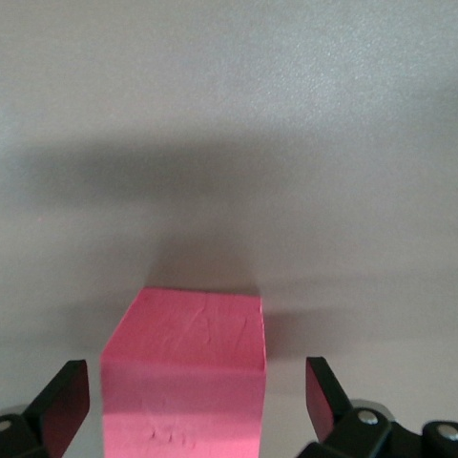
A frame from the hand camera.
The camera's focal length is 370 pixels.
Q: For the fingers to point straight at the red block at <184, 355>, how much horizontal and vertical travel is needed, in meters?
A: left 0.003, then up 0.016
